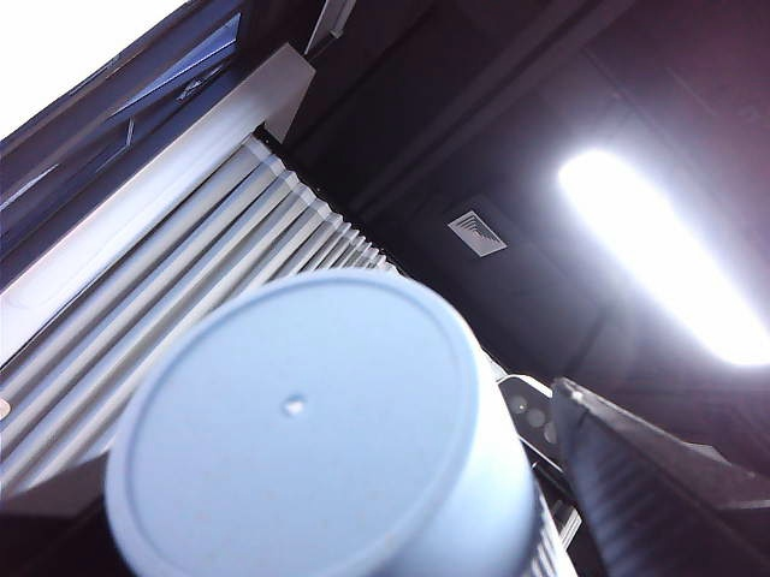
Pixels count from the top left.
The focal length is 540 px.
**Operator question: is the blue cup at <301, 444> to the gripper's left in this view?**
Yes

